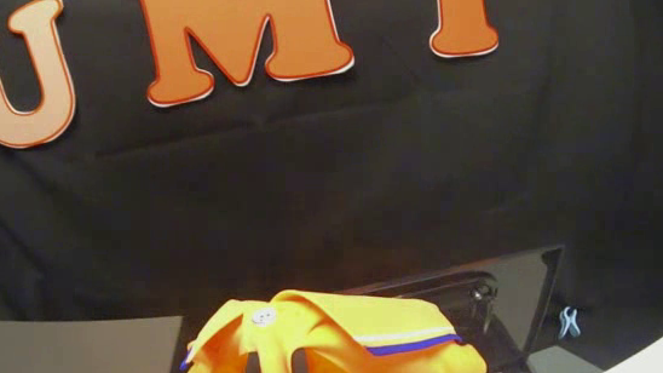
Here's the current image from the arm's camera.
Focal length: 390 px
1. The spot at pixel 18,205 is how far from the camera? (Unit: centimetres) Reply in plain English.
The distance from the camera to the spot at pixel 18,205 comes out to 60.6 centimetres.
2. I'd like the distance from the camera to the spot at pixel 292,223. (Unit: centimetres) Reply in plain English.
Seen from the camera, the spot at pixel 292,223 lies at a depth of 75.7 centimetres.
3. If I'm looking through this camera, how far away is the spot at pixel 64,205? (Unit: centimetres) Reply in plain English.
The distance from the camera to the spot at pixel 64,205 is 63.2 centimetres.
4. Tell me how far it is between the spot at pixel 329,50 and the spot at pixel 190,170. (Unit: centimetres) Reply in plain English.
The estimated distance from the spot at pixel 190,170 to the spot at pixel 329,50 is 34.3 centimetres.
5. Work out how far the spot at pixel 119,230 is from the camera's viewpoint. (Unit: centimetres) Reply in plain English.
The camera is separated from the spot at pixel 119,230 by 68.3 centimetres.
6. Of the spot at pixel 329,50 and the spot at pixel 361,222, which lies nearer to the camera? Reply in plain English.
Of the spot at pixel 329,50 and the spot at pixel 361,222, the one in front from the camera's view is the spot at pixel 329,50.
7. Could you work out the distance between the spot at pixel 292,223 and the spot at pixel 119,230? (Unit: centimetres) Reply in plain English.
The estimated distance from the spot at pixel 119,230 to the spot at pixel 292,223 is 34.7 centimetres.
